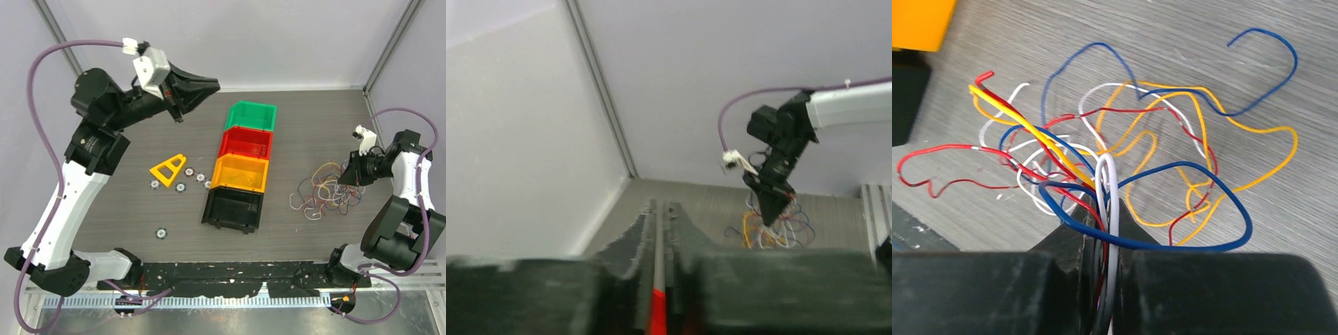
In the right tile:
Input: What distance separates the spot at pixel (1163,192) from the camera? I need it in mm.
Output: 256 millimetres.
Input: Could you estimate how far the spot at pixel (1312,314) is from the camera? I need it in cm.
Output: 3.1 centimetres.
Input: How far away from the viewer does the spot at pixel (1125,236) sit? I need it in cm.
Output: 9.3 centimetres.
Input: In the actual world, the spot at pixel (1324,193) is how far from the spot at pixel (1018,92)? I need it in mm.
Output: 264 millimetres.
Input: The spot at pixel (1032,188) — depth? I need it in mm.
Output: 300 millimetres.
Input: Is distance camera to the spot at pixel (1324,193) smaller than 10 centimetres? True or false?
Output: False.
